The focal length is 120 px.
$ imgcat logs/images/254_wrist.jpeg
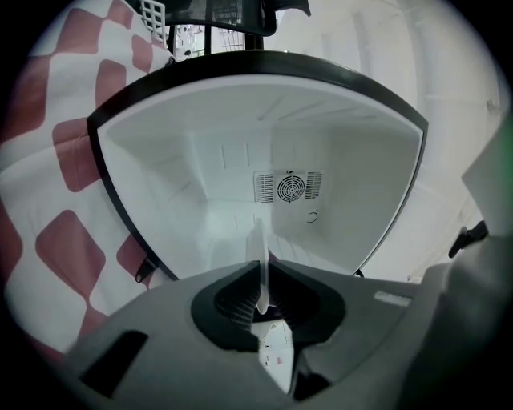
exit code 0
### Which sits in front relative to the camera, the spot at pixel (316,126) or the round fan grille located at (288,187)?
Looks like the spot at pixel (316,126).

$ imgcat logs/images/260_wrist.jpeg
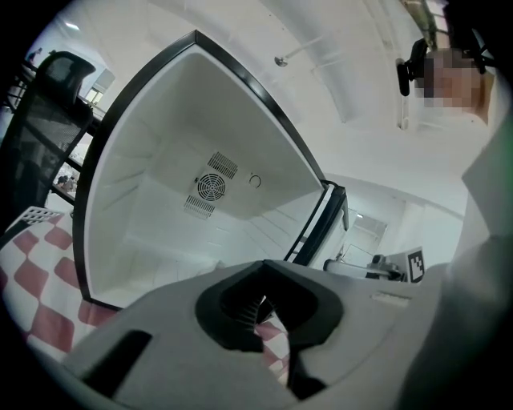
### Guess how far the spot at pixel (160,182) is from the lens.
27.2 centimeters from the camera.

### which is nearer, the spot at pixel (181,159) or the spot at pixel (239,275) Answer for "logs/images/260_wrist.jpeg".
Going with the spot at pixel (239,275).

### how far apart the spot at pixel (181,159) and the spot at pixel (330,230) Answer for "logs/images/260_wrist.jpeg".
Straight line: 45.0 centimeters.

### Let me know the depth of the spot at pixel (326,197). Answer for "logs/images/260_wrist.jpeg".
Depth: 30.4 centimeters.

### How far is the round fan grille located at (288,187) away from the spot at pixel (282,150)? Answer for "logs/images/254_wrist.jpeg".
The distance is about 11.2 centimeters.

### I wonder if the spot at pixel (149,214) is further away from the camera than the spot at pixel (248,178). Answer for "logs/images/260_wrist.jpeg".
No

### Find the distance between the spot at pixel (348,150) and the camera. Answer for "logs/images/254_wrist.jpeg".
Close to 24.9 centimeters.

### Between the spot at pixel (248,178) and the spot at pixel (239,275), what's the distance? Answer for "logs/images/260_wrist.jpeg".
Roughly 36.8 centimeters.

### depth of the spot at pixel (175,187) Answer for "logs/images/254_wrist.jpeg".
21.1 centimeters from the camera.

